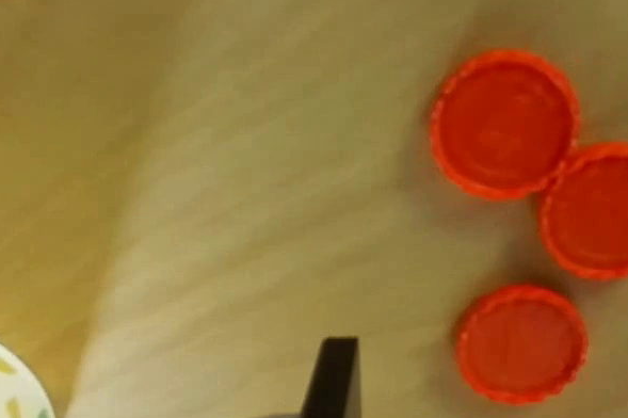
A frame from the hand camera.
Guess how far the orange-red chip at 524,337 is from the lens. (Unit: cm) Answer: 18.9cm.
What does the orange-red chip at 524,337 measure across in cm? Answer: 3.2cm.
